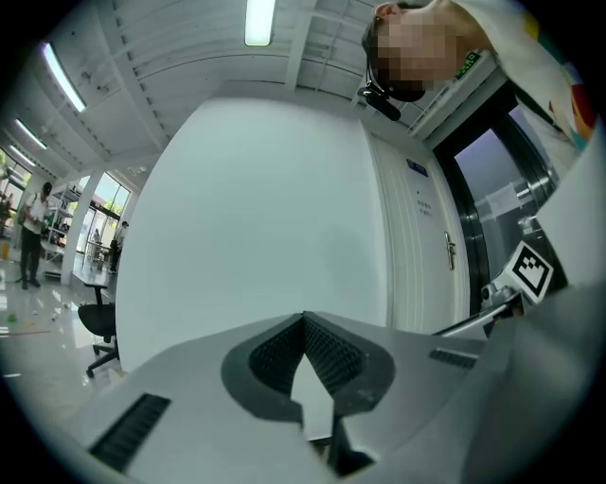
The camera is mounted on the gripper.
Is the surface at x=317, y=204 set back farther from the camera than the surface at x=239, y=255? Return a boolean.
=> true
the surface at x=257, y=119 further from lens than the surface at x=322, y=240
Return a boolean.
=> true
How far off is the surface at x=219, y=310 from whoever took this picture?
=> 521 mm
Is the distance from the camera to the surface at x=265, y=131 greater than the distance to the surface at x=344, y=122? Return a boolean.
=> false
